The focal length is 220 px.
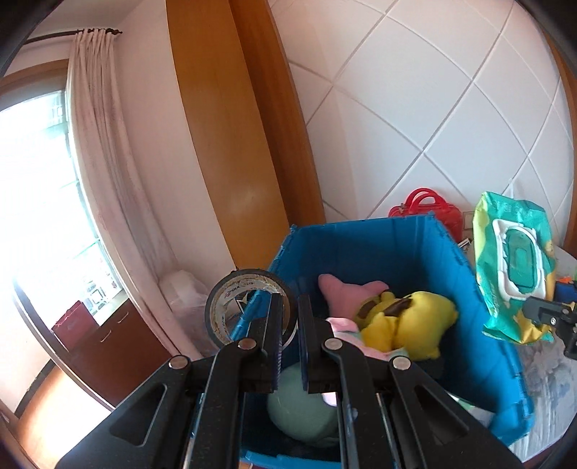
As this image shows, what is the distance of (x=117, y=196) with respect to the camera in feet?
2.747

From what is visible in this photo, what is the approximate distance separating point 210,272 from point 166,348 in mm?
580

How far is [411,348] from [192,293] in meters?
1.075

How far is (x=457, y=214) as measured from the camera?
2.051ft

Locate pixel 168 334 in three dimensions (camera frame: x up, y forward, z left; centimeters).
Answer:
(-53.1, 108.7, 70.0)

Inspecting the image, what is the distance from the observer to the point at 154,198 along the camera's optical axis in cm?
114.1

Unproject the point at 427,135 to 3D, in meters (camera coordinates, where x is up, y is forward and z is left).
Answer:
(0.405, 0.632, -0.522)

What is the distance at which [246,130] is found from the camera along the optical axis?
26.35 inches

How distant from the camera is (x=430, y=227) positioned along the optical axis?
485 mm

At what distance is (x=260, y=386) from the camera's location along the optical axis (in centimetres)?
6.3

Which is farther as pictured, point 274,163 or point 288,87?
point 274,163

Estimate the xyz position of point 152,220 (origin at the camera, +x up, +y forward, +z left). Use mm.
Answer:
(145, 1145, 815)

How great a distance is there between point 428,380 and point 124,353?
1.414 metres

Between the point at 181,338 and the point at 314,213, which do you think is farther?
the point at 181,338

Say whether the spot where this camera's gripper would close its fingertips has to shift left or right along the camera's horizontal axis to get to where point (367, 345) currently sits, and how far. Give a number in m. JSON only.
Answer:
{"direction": "right", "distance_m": 0.133}

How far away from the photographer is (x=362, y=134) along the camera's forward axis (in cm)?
71.3

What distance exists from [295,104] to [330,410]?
2.599 ft

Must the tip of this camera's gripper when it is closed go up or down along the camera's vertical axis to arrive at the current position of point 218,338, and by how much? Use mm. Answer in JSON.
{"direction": "down", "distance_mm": 26}

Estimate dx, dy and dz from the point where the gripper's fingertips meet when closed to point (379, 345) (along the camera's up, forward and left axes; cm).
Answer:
(-13.1, 18.7, -15.2)

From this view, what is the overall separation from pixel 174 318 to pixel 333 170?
111.1 cm

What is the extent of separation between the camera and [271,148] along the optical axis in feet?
2.388

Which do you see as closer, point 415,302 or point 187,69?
point 415,302

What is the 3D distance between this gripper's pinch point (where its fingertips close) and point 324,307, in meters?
0.548

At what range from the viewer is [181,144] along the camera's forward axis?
949mm

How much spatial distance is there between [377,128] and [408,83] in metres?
0.236

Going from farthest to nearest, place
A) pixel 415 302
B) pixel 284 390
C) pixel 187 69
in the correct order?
pixel 187 69
pixel 415 302
pixel 284 390

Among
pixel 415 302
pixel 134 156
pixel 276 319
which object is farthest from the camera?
pixel 134 156
